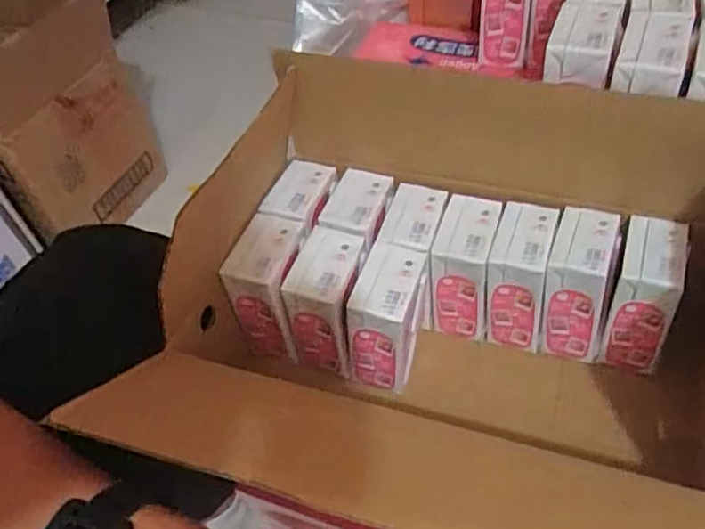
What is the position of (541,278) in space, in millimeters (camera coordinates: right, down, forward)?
(137, 10, 452)

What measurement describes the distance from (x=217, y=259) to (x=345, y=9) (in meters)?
0.32

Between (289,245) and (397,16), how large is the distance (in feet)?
1.07

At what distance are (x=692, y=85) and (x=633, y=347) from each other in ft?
0.65

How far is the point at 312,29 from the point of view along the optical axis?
662mm

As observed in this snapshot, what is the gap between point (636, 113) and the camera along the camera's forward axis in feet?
1.33

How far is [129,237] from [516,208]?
0.29m

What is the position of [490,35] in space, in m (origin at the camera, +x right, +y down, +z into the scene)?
(0.124, -0.206, 0.566)

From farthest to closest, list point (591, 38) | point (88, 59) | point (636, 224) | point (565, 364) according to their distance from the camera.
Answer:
1. point (88, 59)
2. point (565, 364)
3. point (636, 224)
4. point (591, 38)

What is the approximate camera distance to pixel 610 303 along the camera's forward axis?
448 mm

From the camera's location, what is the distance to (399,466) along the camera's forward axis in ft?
1.01

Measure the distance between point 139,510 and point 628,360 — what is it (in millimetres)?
364

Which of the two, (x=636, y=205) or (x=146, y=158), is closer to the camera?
(x=636, y=205)

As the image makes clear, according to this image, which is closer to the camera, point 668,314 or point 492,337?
point 668,314

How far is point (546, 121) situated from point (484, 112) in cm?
4.4

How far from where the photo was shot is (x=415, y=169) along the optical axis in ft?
1.68

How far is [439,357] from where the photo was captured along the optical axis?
0.55 meters

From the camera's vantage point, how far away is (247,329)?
515 millimetres

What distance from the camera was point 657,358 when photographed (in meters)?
0.48

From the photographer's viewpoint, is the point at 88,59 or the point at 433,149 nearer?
the point at 433,149

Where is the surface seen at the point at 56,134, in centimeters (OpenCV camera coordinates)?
(-44.8, -19.8, 99.6)

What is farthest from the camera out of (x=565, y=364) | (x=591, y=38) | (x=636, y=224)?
(x=565, y=364)

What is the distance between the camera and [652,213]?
0.46m
